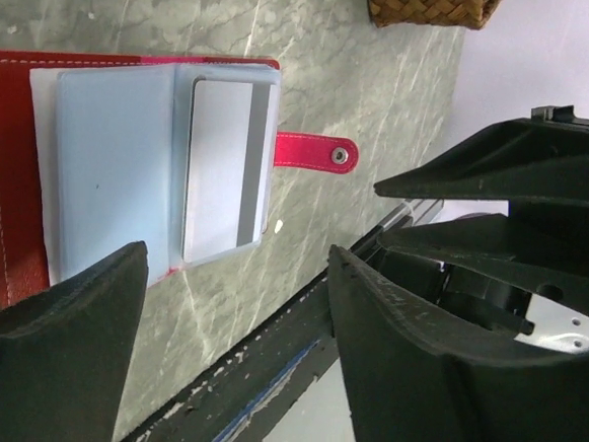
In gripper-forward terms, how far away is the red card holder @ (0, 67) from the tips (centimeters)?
3.2 cm.
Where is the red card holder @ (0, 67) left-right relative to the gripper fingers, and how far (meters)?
0.071 m left.
